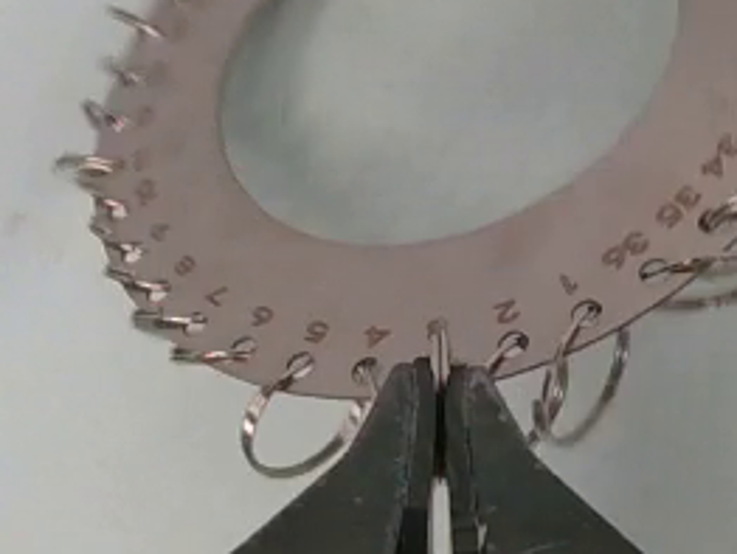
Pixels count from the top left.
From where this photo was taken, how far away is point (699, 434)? ~203mm.
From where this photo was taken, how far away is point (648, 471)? ~206mm.
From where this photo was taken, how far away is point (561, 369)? ~210mm.
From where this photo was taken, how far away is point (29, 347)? ~255mm.
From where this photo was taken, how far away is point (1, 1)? ~269mm.
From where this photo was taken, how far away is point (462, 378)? ~138mm.
